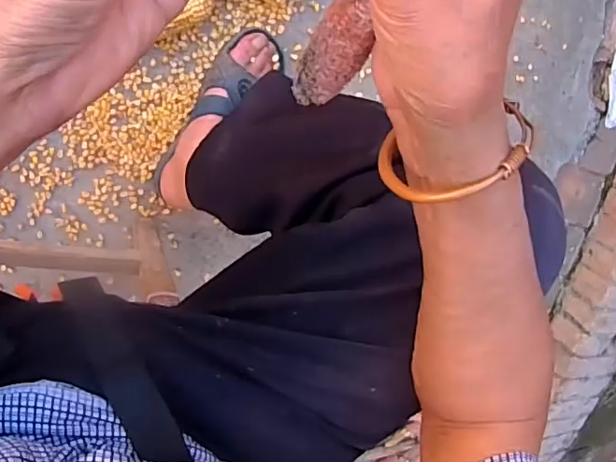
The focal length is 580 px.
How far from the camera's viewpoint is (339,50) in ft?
0.794

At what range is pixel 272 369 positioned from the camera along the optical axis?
394mm

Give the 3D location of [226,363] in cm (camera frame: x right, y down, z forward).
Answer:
(-5.4, 9.4, 39.5)

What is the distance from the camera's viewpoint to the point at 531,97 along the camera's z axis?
917mm

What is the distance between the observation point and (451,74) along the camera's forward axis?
179 mm

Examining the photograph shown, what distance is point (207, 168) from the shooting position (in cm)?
60.6

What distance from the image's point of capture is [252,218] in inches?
21.27

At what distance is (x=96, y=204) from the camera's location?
71.7cm

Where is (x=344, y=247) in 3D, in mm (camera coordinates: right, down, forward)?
(24, 11, 379)

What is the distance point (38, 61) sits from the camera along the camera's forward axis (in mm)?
160

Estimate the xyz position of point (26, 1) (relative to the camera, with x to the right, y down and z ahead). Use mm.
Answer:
(-82, -66, 144)

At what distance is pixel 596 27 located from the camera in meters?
0.923
